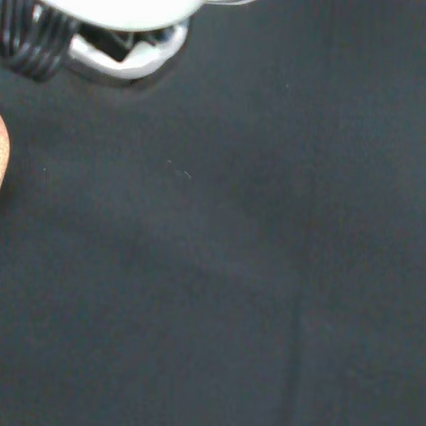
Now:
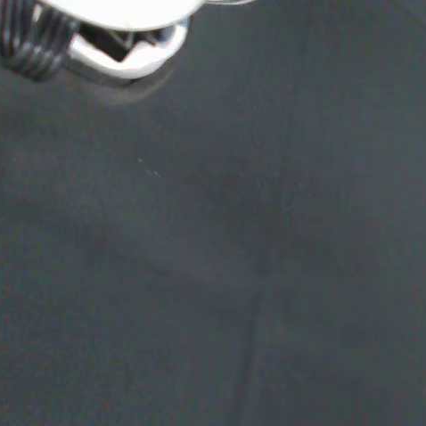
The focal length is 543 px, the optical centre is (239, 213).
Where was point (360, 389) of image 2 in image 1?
[416, 386]
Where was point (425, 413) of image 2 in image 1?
out of view
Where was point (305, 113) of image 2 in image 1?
[335, 105]
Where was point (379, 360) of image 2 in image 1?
out of view
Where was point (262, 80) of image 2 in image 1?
[288, 75]
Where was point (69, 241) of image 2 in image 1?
[103, 246]
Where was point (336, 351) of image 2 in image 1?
[387, 347]
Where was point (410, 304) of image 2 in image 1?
out of view
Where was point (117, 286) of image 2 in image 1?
[153, 289]
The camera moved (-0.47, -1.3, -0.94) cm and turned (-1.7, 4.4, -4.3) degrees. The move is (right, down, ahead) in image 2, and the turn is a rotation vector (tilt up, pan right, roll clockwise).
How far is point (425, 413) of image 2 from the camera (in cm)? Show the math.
In image 1: out of view, so can't triangulate
Depth ≈ 43.5 cm
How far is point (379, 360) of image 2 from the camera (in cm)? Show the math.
In image 1: out of view, so can't triangulate
Depth ≈ 42.5 cm
